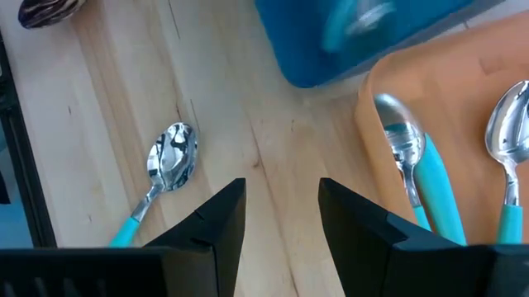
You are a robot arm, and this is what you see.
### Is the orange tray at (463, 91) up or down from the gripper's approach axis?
In the tool frame, the vertical direction toward the orange tray at (463, 91) is up.

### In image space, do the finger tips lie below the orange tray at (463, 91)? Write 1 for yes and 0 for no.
1.

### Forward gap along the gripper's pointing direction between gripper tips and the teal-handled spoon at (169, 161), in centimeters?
8.3 cm more.

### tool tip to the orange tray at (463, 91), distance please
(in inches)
6.7 in in a straight line.

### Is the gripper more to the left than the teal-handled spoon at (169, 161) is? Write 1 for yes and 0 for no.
0

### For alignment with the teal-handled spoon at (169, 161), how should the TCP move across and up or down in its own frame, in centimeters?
Go 7.9 cm to the left and 2.1 cm down.

